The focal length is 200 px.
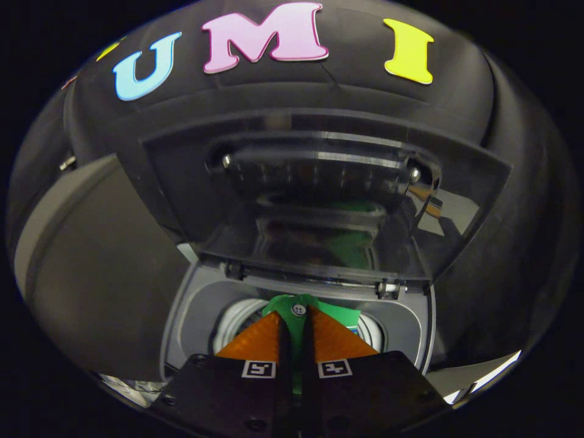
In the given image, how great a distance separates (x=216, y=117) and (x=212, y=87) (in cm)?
11.9

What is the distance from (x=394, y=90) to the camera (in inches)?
15.61

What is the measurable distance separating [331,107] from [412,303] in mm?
563

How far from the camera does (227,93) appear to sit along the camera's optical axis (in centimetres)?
44.8

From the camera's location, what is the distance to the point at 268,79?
1.362 feet

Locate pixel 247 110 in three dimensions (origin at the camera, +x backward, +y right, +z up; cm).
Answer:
(-49.4, -13.1, 36.7)

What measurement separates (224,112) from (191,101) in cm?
12.9

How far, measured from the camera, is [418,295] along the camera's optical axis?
0.223 m

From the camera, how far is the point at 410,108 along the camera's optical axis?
42.9cm

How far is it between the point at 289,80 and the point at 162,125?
0.454 metres

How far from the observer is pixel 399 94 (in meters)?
0.401

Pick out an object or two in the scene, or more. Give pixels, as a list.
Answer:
- green garment (292, 309)

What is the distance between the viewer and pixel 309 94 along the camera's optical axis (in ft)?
1.469

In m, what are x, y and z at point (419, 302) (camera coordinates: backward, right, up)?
(-0.216, 0.180, -0.133)

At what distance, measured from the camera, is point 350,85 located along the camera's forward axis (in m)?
0.410
